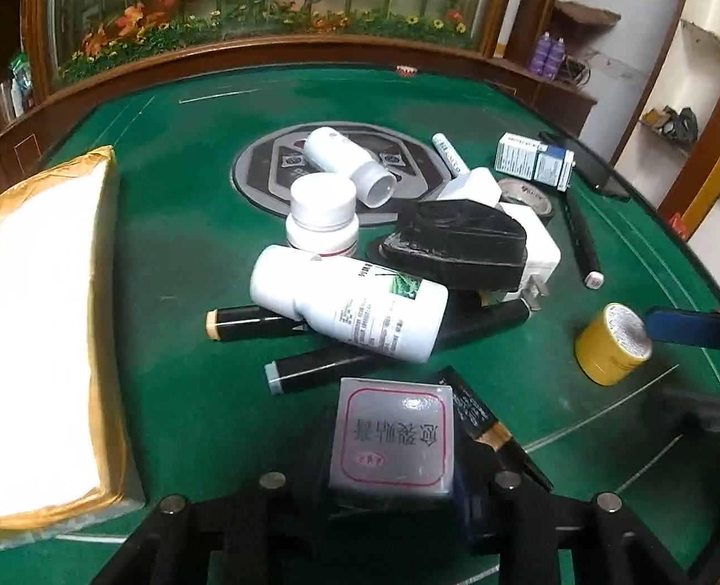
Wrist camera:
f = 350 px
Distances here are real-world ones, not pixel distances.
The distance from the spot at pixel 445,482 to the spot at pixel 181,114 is 481mm.
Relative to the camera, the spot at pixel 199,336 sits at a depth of 161mm.
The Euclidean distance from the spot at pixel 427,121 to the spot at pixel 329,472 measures 407mm.
